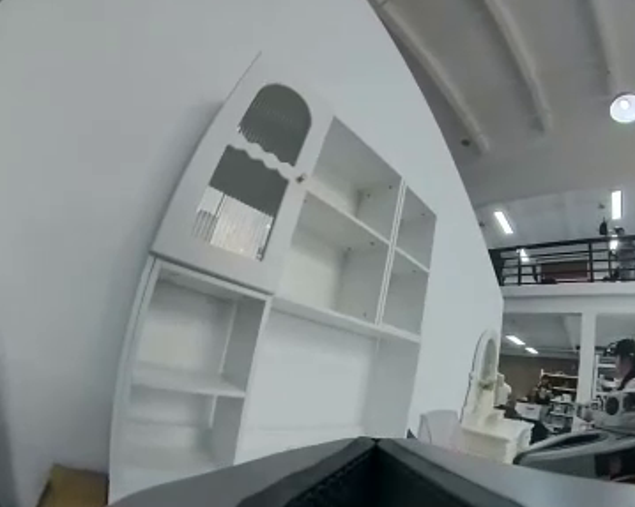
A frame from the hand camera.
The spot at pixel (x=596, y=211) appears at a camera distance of thirteen feet.
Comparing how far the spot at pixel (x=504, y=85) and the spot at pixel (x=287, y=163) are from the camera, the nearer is the spot at pixel (x=287, y=163).
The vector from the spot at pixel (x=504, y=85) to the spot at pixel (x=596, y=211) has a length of eleven feet.
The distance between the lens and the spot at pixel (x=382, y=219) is four feet.
